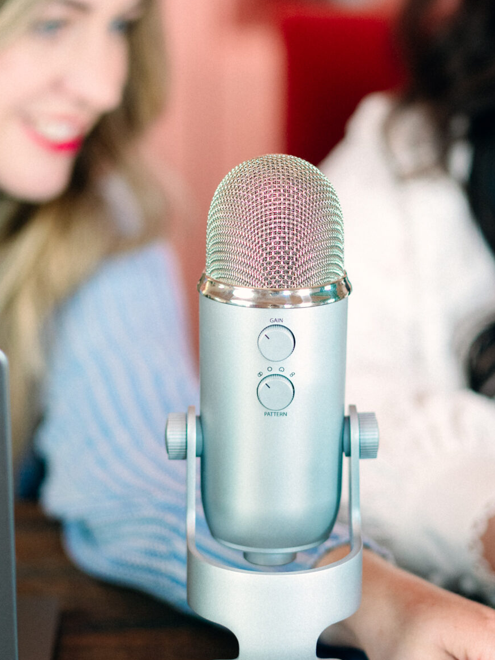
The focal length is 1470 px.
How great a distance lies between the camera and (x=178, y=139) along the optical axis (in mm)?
2515

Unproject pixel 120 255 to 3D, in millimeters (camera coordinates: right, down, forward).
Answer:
(-128, -76, 1494)

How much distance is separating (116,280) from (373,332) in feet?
0.88

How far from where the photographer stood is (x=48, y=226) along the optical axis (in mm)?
1470

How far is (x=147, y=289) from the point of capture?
1472 mm

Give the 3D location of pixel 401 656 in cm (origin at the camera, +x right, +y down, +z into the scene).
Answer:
(9, 20, 90)

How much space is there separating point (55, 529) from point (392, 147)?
542 millimetres

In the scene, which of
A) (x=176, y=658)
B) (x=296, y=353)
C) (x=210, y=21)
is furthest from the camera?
(x=210, y=21)

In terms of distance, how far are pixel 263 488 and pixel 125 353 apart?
620 millimetres

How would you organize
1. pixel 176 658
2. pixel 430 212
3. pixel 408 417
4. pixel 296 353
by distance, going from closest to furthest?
pixel 296 353, pixel 176 658, pixel 408 417, pixel 430 212

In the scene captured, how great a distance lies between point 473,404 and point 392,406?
7 cm

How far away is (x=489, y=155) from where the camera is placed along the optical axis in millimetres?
1456

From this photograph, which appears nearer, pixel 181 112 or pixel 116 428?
pixel 116 428

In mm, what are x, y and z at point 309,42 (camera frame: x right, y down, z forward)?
(72, -337, 1695)

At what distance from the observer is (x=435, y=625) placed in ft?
2.91

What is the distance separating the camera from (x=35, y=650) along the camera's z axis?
3.23 feet

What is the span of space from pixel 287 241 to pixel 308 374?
0.24 feet

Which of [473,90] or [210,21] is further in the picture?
[210,21]

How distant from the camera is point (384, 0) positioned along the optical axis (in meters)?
2.76

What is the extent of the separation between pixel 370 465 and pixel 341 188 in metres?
0.40

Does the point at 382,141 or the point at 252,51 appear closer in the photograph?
the point at 382,141

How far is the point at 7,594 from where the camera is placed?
752mm

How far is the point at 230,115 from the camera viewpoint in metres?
2.57
